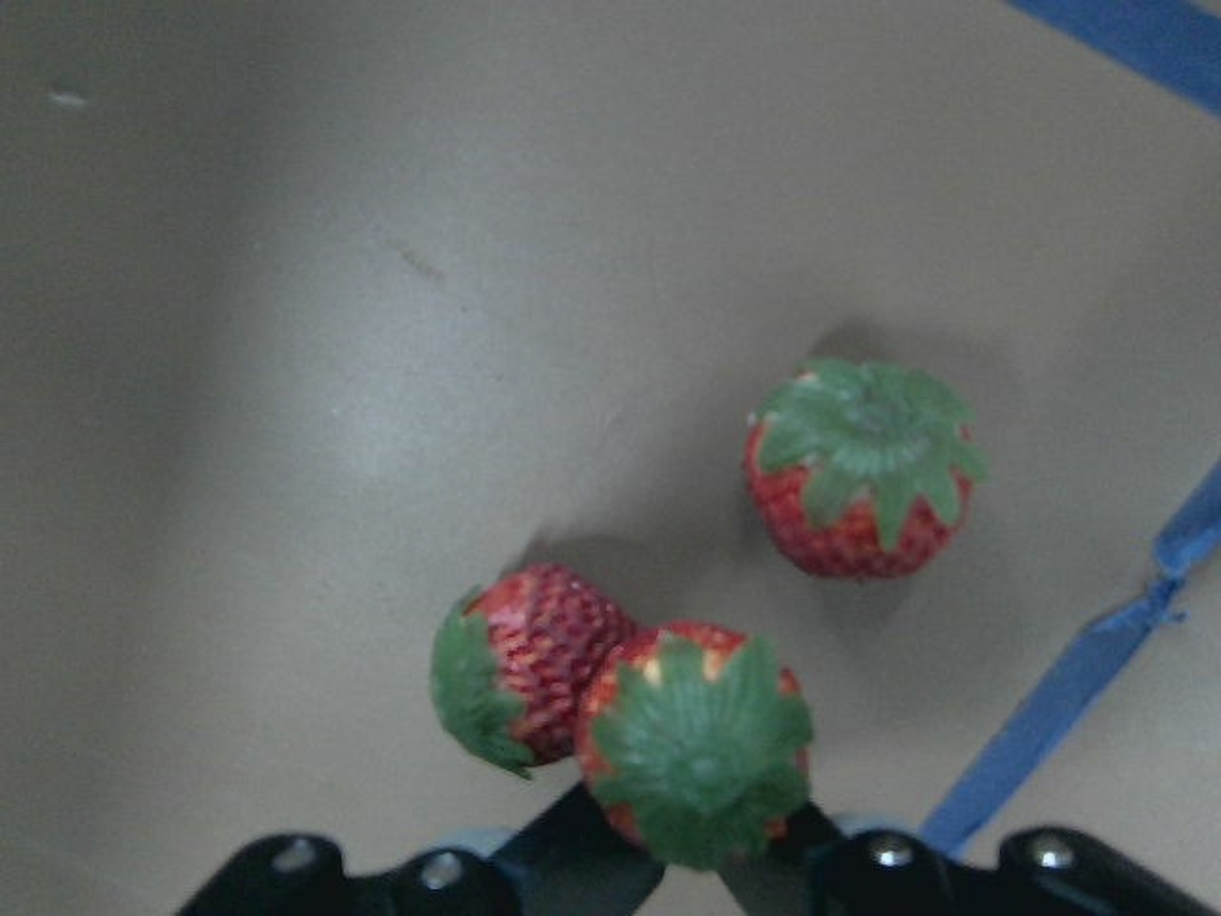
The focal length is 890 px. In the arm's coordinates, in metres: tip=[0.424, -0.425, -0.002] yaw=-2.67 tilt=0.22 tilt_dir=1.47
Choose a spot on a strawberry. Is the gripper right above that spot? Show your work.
Strawberry: pixel (863, 462)
Where the gripper would land: (682, 766)
Offset right in the image ≈ 0.025 m
Offset up in the image ≈ 0.068 m
Image right, in the arm's axes = (cos(yaw), sin(yaw)) = (cos(-2.67), sin(-2.67)) = (-0.891, -0.454)
Image up, in the arm's axes = (-sin(yaw), cos(yaw)) = (0.454, -0.891)
Move = offset right · image right + offset up · image up = 0.025 · (-0.891, -0.454) + 0.068 · (0.454, -0.891) = (0.009, -0.072) m
New position = tip + move = (0.424, -0.425) + (0.009, -0.072) = (0.433, -0.497) m
Distance to move = √(0.009² + (-0.072)²) = 0.073 m
Lined up (within 0.02 m)? 0.073 ≥ 0.02, so no
